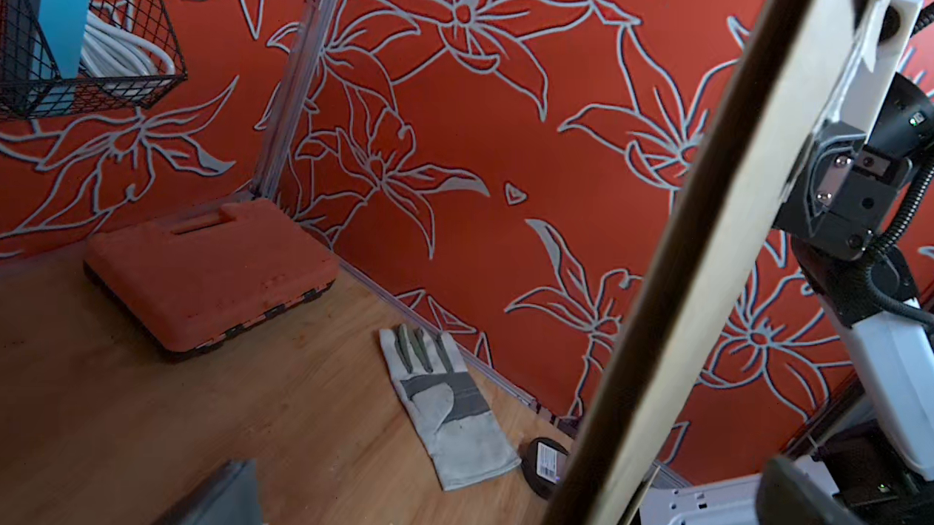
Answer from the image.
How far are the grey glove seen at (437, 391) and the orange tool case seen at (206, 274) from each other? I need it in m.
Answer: 0.352 metres
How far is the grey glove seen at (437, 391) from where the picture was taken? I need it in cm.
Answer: 74.2 centimetres
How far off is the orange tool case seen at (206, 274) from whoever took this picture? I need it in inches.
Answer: 25.5 inches
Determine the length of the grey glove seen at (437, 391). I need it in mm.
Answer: 253 millimetres
